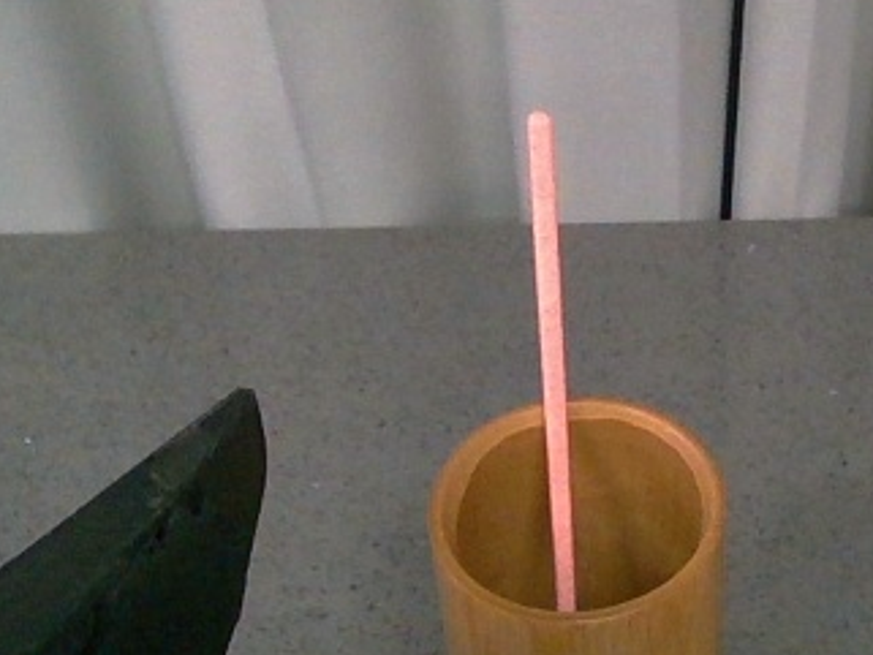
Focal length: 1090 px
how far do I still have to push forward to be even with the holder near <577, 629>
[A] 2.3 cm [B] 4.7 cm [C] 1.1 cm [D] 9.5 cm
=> [D] 9.5 cm
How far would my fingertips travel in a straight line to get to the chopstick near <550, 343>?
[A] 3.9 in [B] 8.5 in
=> [B] 8.5 in
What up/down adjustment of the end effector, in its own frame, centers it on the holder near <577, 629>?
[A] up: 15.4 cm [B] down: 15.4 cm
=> [B] down: 15.4 cm
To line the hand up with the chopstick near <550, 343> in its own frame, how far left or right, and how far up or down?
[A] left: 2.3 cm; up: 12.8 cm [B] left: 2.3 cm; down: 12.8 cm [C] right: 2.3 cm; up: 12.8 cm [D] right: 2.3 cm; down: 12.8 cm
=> [B] left: 2.3 cm; down: 12.8 cm
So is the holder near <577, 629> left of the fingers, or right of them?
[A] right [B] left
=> [B] left
